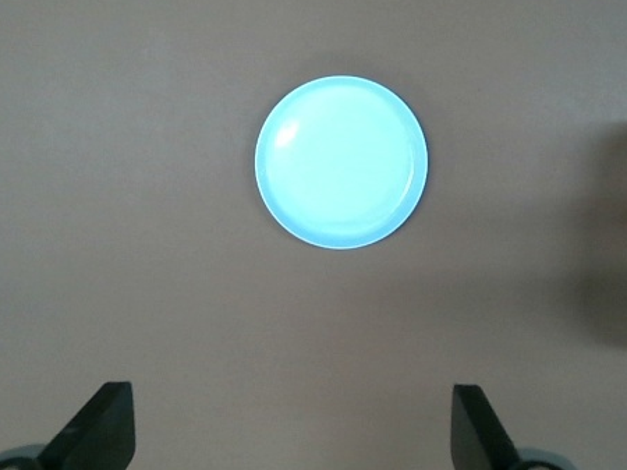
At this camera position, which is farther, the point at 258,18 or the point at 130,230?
the point at 130,230

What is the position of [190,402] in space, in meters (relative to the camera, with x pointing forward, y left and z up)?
(0.642, 0.144, -0.195)

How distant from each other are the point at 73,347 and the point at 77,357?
0.041 feet

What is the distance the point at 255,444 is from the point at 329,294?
0.199 meters

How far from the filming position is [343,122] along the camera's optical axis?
585 mm

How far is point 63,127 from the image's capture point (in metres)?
0.606

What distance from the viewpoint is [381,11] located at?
573 millimetres

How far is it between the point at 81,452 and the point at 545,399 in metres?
0.610

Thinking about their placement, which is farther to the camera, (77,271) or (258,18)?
(77,271)

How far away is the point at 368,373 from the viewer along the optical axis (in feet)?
2.059

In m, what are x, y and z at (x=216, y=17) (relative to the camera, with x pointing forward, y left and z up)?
(0.583, 0.106, 0.238)

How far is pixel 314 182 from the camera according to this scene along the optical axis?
1.952 ft

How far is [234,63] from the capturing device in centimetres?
58.8

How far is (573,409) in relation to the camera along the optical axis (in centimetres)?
62.2

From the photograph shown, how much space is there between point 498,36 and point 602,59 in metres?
0.117

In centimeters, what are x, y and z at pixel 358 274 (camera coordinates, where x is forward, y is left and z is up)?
(61.3, -5.1, -4.4)

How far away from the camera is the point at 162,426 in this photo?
0.648 m

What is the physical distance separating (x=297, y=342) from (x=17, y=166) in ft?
1.234

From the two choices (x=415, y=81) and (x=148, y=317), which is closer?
(x=415, y=81)

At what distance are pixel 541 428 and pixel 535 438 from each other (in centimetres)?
1.3

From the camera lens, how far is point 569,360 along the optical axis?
2.017 ft
